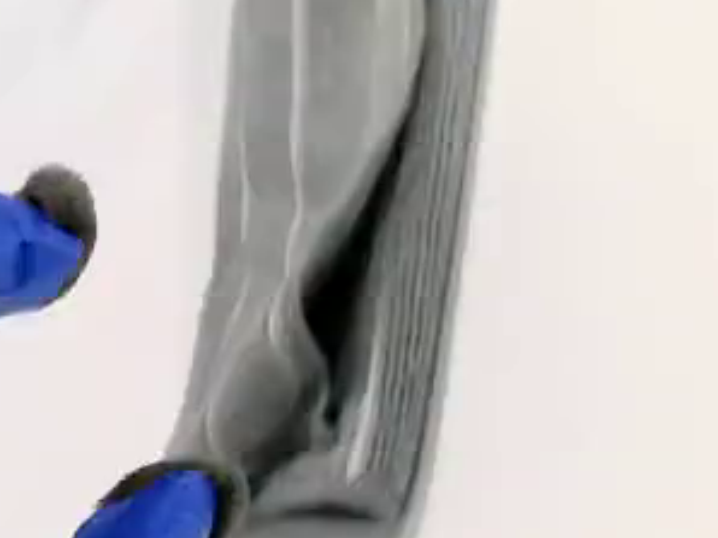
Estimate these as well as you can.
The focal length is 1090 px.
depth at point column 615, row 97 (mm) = 219
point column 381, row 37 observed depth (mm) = 240
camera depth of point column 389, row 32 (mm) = 240
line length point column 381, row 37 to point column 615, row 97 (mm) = 52
